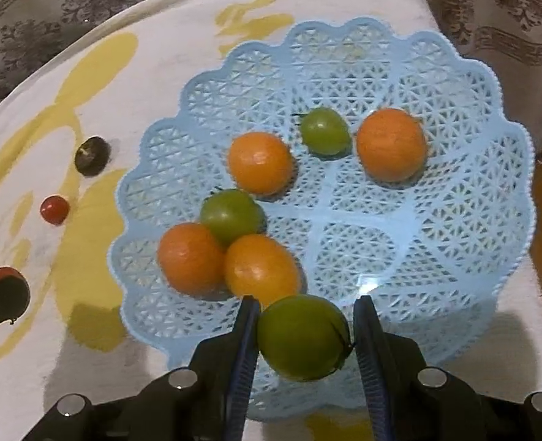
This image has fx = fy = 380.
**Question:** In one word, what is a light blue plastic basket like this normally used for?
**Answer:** Storage

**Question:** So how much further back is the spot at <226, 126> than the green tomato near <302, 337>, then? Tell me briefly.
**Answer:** 5.2 in farther.

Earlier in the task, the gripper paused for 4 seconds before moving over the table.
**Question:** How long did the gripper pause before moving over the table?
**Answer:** 4 seconds

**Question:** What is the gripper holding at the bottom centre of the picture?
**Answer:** A round green fruit or vegetable

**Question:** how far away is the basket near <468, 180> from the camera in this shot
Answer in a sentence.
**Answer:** The camera is 6.5 in from the basket near <468, 180>.

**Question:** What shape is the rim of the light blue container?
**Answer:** The rim is roughly round with a scalloped, wavy edge.

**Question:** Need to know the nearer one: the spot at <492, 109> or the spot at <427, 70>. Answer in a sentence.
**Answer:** The spot at <492, 109> is the nearer one.

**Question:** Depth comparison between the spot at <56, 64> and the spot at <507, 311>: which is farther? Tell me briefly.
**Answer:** the spot at <56, 64>

